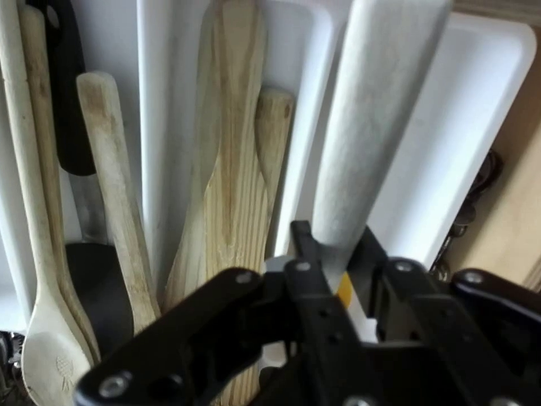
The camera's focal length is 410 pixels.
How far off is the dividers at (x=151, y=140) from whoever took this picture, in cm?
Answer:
It's 23.7 centimeters away.
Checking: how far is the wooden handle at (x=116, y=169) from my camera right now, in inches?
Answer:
Somewhere near 9.7 inches.
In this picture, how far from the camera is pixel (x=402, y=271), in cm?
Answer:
Somewhere near 12.6 centimeters.
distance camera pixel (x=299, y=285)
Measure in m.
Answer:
Around 0.117 meters.
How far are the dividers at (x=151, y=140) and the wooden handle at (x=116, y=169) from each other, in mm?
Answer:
I get 31 millimeters.
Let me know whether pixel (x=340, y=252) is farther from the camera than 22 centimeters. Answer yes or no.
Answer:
no
